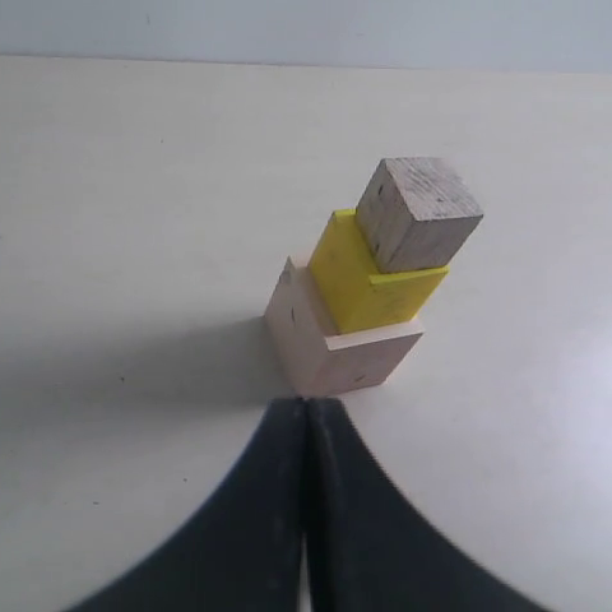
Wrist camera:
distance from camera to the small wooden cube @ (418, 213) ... 14 inches.
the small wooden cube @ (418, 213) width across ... 3 inches.
